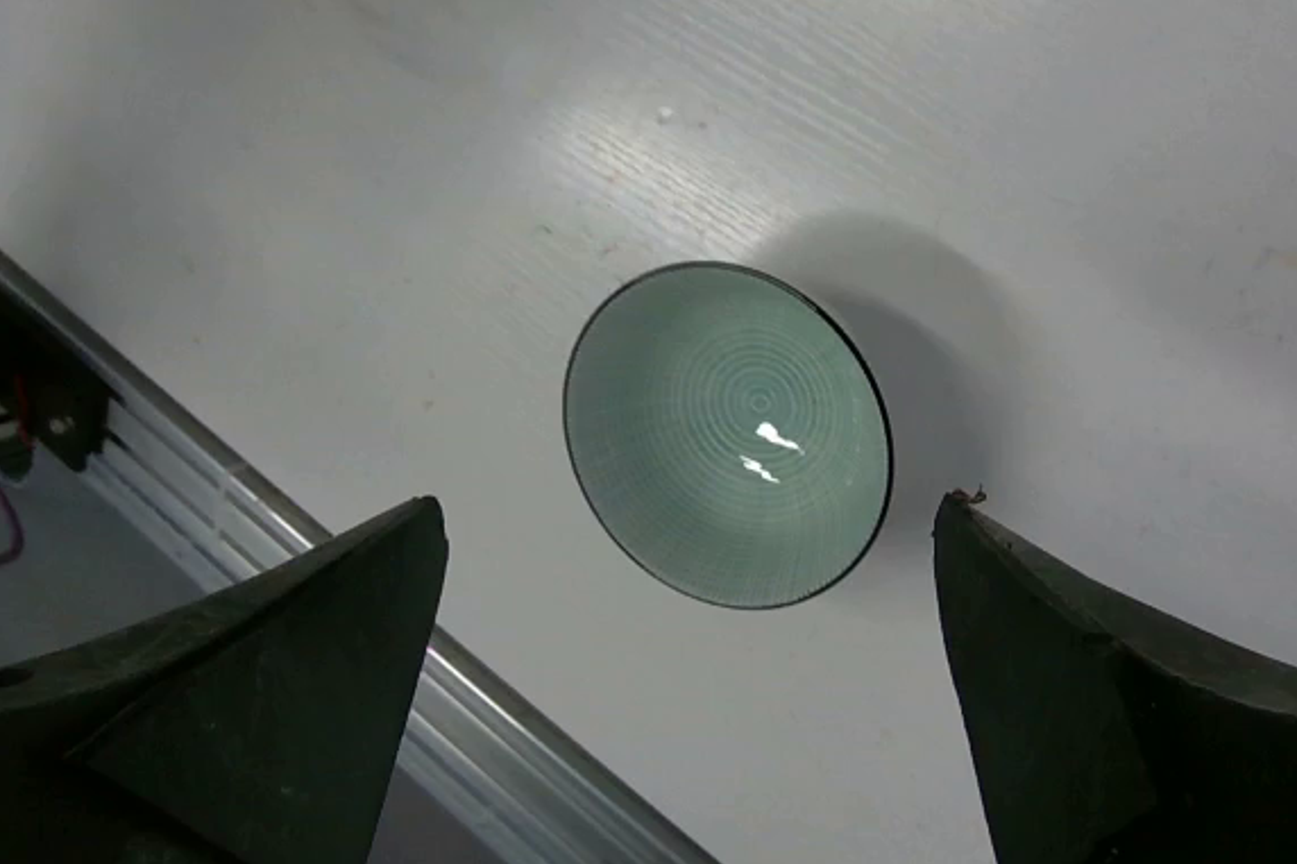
> 42 millimetres: is the pale teal patterned bowl wider than that?
Yes.
